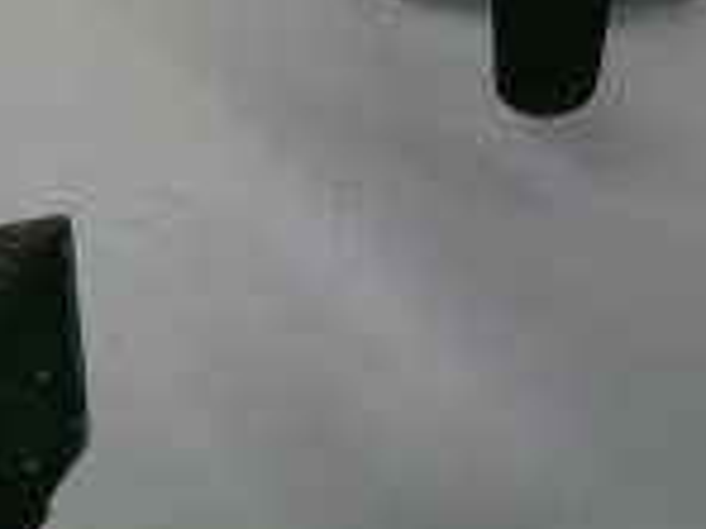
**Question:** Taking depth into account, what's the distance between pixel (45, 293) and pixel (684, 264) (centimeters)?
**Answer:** 10.9 cm

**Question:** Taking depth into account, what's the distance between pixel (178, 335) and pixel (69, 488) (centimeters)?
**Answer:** 2.7 cm

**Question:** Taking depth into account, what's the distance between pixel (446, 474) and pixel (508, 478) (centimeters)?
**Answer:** 0.9 cm

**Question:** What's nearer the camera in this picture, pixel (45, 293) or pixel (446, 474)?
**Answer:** pixel (45, 293)

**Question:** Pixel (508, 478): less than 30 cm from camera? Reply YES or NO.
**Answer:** YES

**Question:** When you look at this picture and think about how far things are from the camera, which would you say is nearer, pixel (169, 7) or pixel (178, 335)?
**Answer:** pixel (178, 335)

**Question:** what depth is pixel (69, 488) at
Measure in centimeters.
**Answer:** 15.7 cm

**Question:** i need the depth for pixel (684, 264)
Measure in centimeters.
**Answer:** 16.3 cm

